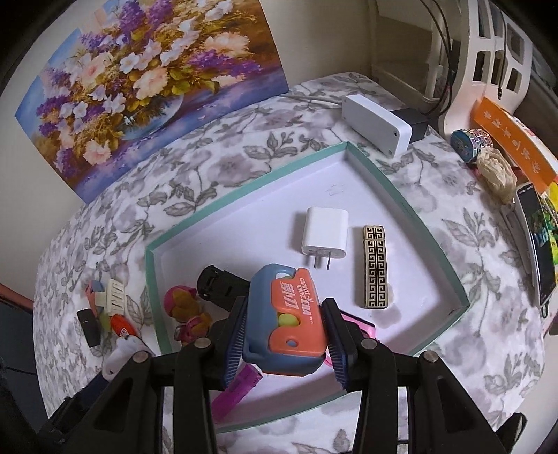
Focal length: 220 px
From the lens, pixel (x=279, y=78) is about 32.7 cm away.
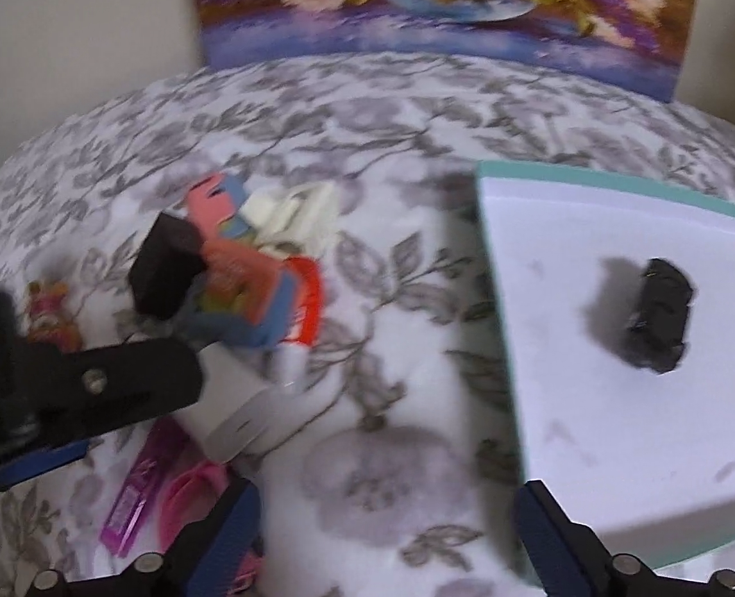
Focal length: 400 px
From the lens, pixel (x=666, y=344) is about 15.4 cm away.
